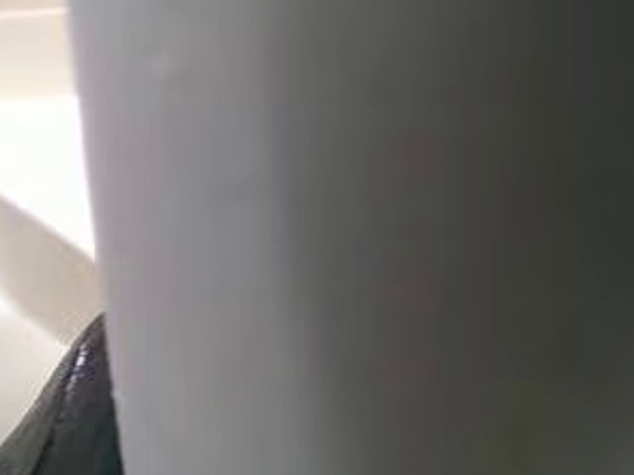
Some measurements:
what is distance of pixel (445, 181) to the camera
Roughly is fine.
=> approx. 49 millimeters
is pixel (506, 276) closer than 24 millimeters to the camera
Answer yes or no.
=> no
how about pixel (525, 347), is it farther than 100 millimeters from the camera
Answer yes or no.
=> no
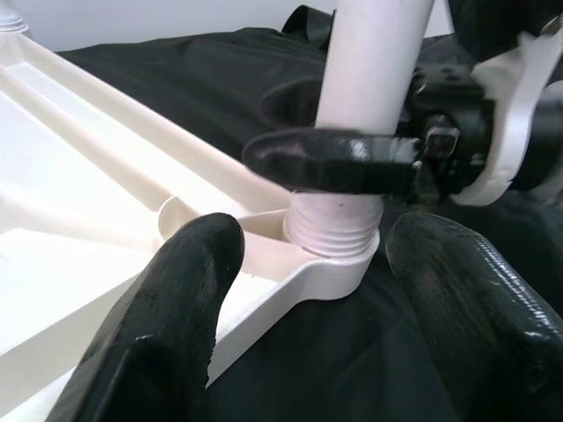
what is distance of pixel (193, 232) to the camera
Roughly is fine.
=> approx. 81 millimeters
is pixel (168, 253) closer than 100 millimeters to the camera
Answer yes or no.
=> yes
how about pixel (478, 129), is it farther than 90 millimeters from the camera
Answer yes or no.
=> yes
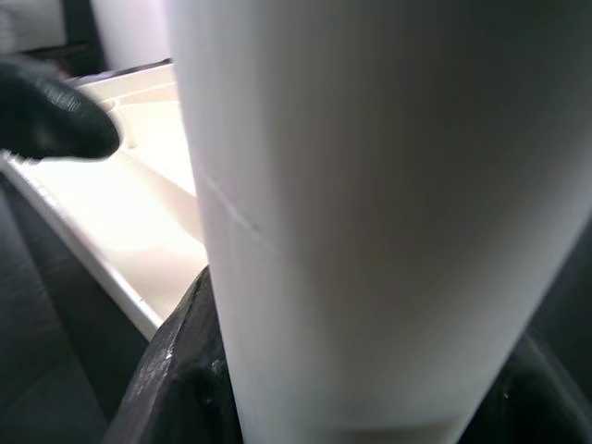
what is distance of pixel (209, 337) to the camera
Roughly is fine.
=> approx. 61 millimeters
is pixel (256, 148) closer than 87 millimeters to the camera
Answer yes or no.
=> yes
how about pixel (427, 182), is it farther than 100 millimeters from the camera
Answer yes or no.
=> no
